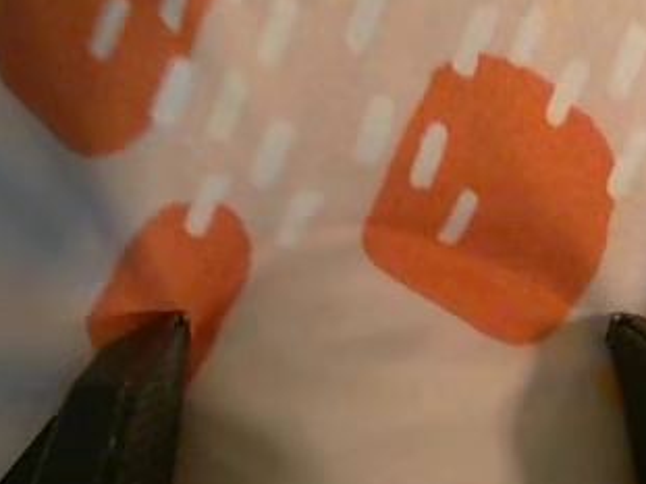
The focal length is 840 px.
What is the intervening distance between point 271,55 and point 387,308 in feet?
0.11

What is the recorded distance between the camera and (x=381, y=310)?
100mm

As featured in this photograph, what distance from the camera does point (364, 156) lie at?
96 millimetres

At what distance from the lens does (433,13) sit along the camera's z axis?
9.3 centimetres

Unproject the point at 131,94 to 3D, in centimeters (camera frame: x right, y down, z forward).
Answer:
(-2.1, -1.6, 9.2)

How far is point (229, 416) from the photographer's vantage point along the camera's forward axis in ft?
0.32

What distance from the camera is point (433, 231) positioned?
99 mm

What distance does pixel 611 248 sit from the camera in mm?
105

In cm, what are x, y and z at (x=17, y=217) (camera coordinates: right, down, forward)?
(-3.5, -0.3, 9.5)

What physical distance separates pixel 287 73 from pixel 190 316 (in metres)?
0.03

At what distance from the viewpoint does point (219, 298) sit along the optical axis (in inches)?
3.92

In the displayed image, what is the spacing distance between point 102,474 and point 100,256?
31 millimetres

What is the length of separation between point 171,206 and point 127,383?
0.072 feet

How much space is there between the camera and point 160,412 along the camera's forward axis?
0.09 m

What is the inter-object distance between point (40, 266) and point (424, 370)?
0.05m

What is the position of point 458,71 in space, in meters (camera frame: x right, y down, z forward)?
(0.015, -0.019, 0.095)

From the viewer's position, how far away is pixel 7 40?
0.299 feet

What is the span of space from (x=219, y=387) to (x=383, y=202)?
0.03 meters
